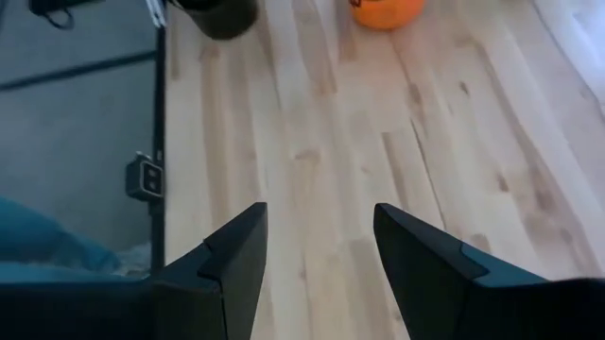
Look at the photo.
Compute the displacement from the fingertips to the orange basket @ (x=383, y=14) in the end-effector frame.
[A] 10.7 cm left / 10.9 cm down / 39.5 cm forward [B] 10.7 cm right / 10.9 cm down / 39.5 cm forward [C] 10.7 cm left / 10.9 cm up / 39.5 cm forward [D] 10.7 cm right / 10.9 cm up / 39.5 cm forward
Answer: D
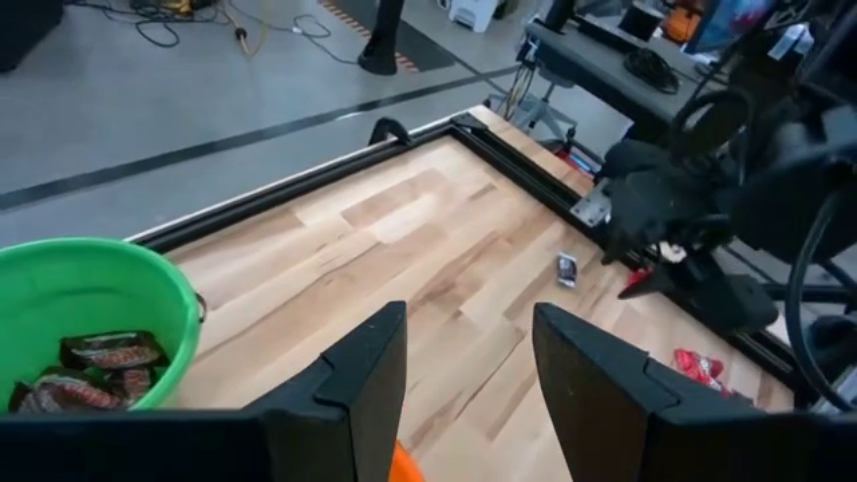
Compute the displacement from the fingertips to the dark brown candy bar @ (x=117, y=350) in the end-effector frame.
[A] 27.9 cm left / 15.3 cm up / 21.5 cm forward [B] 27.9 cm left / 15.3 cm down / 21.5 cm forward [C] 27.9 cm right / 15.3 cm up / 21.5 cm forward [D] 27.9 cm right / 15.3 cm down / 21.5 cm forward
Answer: B
